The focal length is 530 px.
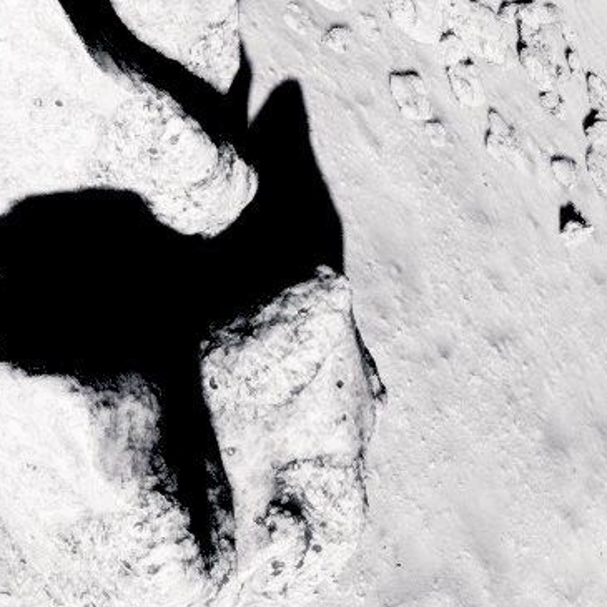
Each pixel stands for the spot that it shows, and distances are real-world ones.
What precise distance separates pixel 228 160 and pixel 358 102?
15.4ft

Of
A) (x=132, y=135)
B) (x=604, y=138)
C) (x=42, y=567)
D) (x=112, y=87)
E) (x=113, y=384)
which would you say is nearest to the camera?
(x=113, y=384)

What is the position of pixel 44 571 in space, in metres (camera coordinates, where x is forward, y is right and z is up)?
(4.14, -1.92, -1.96)

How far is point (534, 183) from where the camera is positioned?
1102cm

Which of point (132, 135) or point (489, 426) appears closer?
point (132, 135)

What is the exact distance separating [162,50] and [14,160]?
4.72 feet

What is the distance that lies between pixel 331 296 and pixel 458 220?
5.85 metres

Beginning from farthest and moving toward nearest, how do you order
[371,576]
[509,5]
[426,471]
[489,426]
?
1. [509,5]
2. [489,426]
3. [426,471]
4. [371,576]

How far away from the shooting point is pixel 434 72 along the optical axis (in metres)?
9.71

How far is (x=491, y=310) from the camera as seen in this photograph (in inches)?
365

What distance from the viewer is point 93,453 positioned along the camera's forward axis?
2832 millimetres

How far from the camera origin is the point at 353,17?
862 centimetres

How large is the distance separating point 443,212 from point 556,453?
4643 mm

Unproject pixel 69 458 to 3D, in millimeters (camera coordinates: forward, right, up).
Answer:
(2870, -1229, -794)

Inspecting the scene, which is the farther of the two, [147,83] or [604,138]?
[604,138]

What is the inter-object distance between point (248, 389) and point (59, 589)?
6.33 ft

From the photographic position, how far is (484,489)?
8.24 metres

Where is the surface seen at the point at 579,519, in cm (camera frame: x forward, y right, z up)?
(964, 476, -367)

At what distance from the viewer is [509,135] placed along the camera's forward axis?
10.5m

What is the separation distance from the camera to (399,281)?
802cm

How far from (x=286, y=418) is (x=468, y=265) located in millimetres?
6048

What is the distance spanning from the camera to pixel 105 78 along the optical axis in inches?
131

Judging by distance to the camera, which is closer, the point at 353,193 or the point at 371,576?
the point at 371,576
